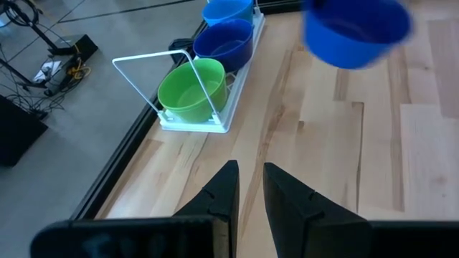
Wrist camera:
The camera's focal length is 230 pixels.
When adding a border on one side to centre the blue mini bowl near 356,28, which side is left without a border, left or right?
left
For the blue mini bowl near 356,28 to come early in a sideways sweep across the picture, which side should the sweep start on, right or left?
right
